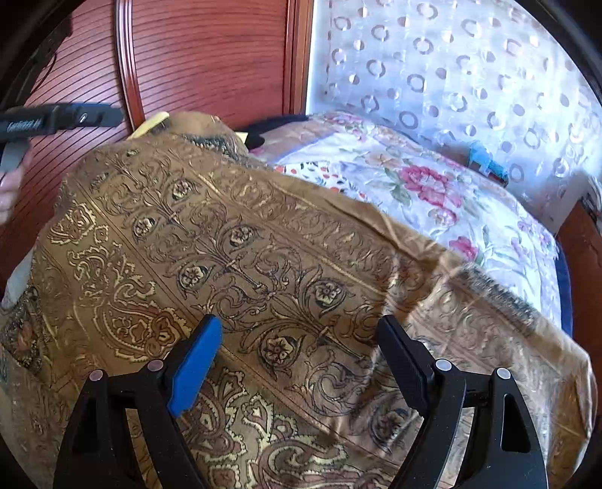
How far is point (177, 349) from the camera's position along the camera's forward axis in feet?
0.252

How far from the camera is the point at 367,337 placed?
0.111 metres

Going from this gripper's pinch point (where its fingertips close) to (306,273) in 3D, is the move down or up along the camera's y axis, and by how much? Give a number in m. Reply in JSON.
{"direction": "up", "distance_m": 0.026}

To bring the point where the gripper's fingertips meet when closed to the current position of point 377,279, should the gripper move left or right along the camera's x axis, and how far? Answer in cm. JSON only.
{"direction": "right", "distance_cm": 4.5}

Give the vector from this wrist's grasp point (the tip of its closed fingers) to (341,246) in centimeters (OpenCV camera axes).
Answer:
(2.5, -4.2, 1.8)

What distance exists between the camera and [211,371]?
0.096 m

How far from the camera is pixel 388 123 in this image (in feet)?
4.812

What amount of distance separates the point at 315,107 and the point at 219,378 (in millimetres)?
2127

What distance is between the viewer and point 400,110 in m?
1.342

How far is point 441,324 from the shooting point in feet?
0.368

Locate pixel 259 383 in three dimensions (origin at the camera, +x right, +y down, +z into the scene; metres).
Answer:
(-0.019, 0.059, 0.094)

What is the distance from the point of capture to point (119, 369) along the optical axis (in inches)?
3.35

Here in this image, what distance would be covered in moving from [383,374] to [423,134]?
1788 mm

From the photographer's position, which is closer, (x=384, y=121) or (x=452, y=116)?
(x=452, y=116)

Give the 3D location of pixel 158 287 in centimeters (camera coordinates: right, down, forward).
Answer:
(-8.5, 1.9, 12.0)

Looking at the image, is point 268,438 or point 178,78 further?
point 178,78

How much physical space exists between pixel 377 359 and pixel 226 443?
0.274 feet

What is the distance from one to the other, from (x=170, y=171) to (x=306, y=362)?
16.6cm

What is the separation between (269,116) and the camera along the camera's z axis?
873 millimetres

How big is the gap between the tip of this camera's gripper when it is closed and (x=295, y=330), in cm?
1.6

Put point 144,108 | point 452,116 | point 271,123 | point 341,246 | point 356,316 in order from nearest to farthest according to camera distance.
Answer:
point 356,316 < point 341,246 < point 144,108 < point 271,123 < point 452,116

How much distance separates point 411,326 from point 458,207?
715mm

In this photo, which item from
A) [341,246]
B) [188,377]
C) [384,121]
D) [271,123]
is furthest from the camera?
[384,121]

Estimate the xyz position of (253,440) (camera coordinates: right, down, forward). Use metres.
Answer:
(-0.021, 0.081, 0.076)

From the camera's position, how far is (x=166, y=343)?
0.100 meters

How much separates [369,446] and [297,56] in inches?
46.88

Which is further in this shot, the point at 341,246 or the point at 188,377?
the point at 341,246
